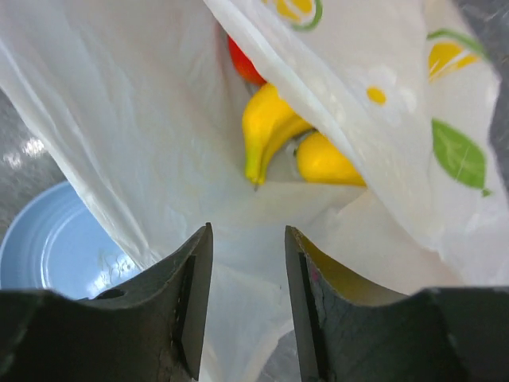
Query: Tell me which way, left or right, the TCP should go for the blue plate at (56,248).
Result: It's left for the blue plate.
Query: How far does the hand need to go straight ahead to be even with the yellow fruit at (320,163)?
Result: About 109mm, forward only.
Query: Forward gap along the approach axis between gripper tips and the blue plate?
Result: 72mm ahead.
Query: What lateral correction lines the TCP up with the yellow fruit at (320,163)?
Result: That's 60mm to the right.
